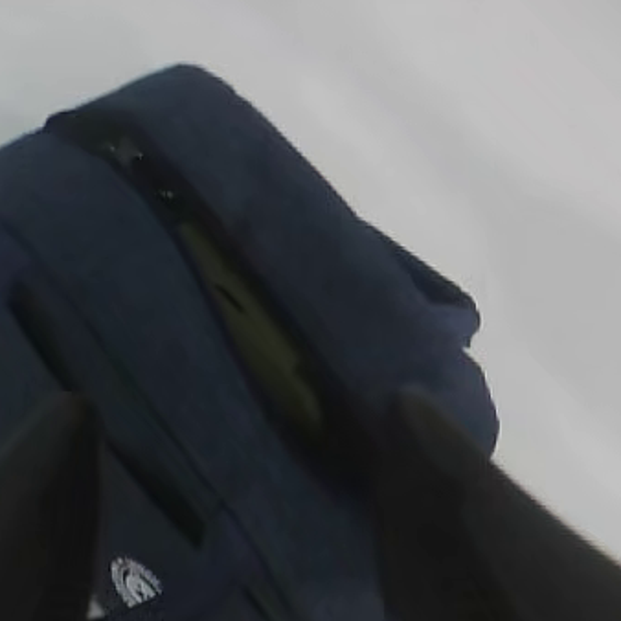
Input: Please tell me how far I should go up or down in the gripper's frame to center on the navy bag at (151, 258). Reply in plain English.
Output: Move 4.8 cm down.
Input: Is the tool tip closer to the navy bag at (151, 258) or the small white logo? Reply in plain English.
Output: The navy bag, it's closer.
